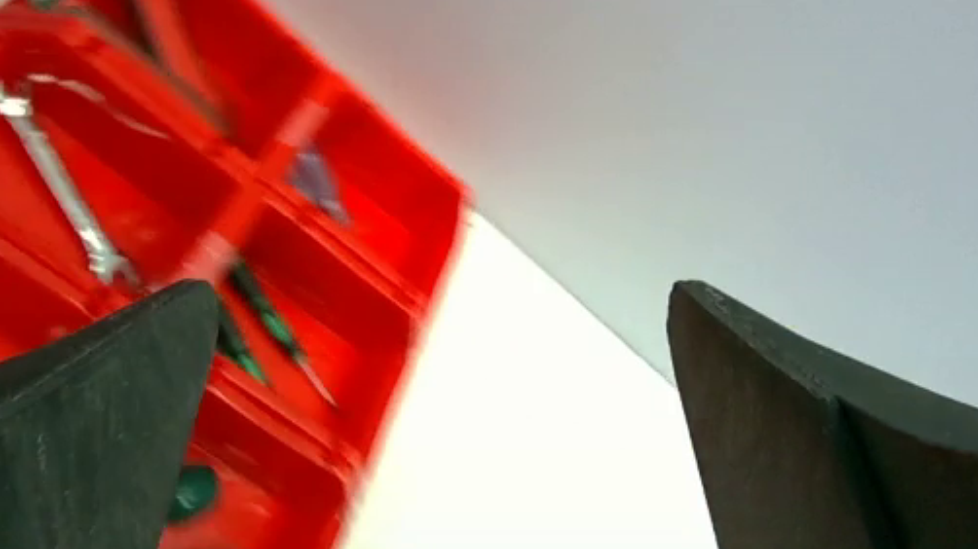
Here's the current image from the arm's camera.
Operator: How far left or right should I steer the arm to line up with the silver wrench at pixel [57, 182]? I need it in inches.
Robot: 10.1 in to the left.
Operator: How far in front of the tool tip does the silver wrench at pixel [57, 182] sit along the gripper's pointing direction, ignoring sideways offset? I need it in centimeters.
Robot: 23.7 cm.
